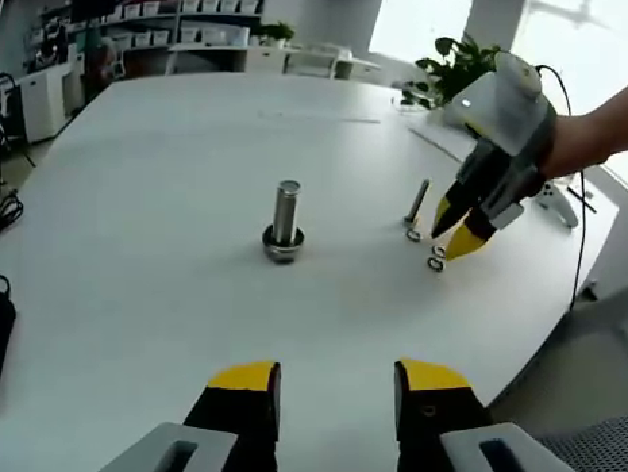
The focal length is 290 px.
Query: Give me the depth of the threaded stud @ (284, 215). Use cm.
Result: About 22.4 cm.
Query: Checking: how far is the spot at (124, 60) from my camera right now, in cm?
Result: The spot at (124, 60) sits about 338.5 cm away.
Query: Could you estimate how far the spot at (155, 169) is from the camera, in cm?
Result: Approximately 33.3 cm.
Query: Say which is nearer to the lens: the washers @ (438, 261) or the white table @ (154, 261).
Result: the white table
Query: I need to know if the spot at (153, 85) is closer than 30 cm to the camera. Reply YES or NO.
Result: NO.
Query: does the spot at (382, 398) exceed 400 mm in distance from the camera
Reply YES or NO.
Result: NO.
